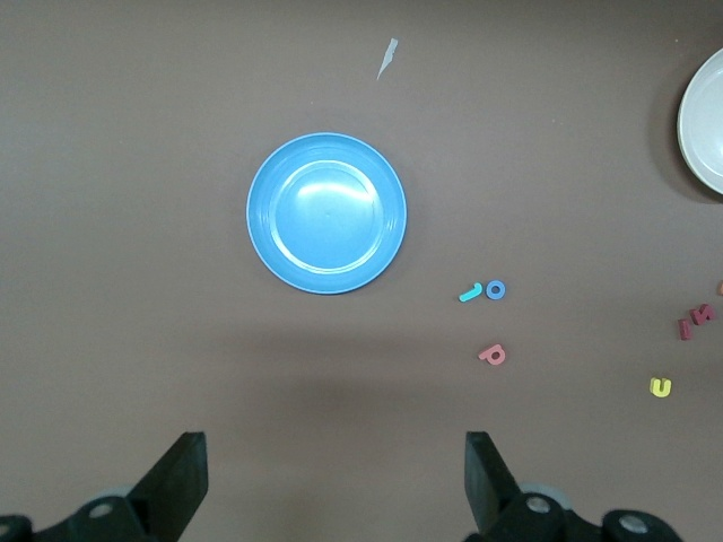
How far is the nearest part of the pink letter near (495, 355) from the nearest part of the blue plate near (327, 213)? about 17.1 cm
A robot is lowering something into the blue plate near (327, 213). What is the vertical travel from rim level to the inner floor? about 1.7 cm
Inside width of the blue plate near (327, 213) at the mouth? about 18.6 cm
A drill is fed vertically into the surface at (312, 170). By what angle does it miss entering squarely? about 5 degrees
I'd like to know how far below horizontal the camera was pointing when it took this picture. about 86 degrees
